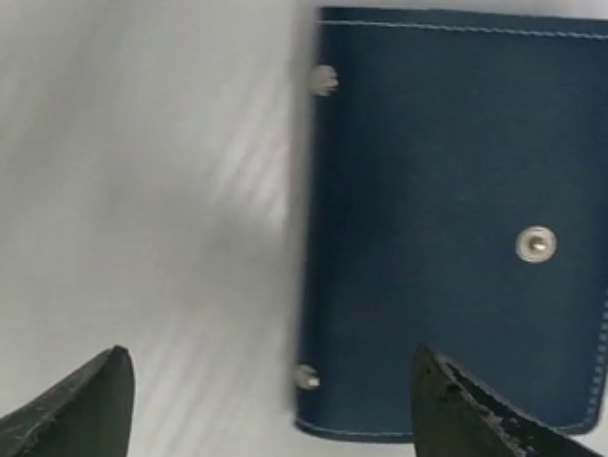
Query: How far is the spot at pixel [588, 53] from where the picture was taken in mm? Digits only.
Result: 171
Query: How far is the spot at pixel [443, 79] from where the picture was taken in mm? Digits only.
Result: 168
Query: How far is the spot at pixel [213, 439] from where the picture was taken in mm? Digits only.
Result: 192
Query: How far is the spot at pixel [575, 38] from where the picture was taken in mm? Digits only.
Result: 170
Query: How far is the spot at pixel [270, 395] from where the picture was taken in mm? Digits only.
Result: 193
